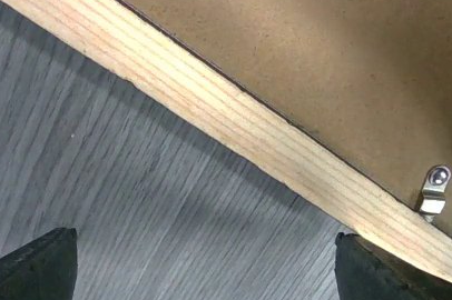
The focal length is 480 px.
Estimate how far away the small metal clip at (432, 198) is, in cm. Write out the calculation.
Physical span ≈ 1.7 cm
Opposite edges: (427, 219), (441, 166)
Apparent span = sqrt((441 - 427)^2 + (219 - 166)^2) = 55 px
Distance = focal length * physical span / apparent span = 480 * 1.7 / 55 = 14.8 cm
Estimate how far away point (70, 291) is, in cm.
14.5
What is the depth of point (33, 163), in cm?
14.2
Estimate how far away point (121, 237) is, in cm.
15.6
